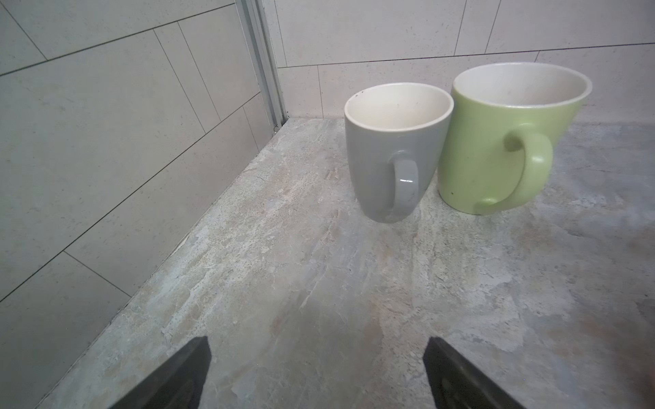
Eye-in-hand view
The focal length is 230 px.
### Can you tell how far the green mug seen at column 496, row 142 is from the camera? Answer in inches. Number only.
6.5

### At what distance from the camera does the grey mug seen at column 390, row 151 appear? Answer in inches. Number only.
6.4

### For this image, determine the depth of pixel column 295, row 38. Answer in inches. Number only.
15.5

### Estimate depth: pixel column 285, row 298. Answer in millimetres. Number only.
197

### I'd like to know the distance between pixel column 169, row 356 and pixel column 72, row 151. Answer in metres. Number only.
0.194

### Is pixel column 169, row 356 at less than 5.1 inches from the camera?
No.

